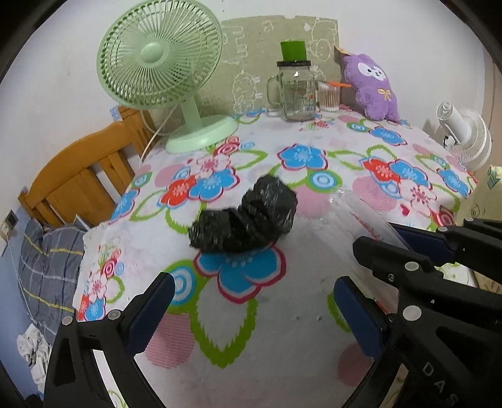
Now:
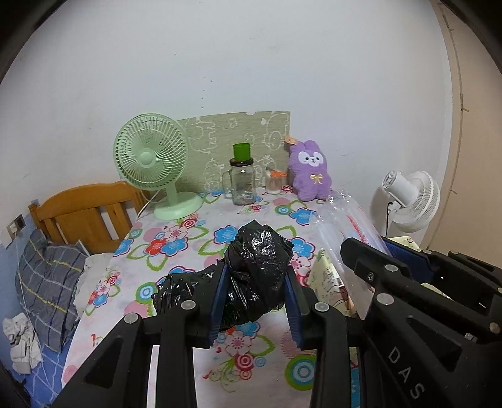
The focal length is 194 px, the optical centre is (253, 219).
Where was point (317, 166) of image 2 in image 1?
[382, 80]
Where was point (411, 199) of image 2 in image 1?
[465, 136]
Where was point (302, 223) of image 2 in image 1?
[392, 143]
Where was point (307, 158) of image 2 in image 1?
[369, 70]
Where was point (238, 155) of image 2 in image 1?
[288, 55]
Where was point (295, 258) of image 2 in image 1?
[415, 187]
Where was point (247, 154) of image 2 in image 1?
[301, 53]
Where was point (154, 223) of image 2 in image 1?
[170, 160]
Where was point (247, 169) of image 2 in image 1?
[302, 72]
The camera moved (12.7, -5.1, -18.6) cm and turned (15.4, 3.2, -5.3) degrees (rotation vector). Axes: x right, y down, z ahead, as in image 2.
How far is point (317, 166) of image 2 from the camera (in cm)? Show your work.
In image 1: (382, 80)
Lens distortion: too large to triangulate
Depth ≈ 59.6 cm
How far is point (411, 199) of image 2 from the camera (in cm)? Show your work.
In image 1: (465, 136)
Lens distortion: too large to triangulate
Depth ≈ 60.1 cm
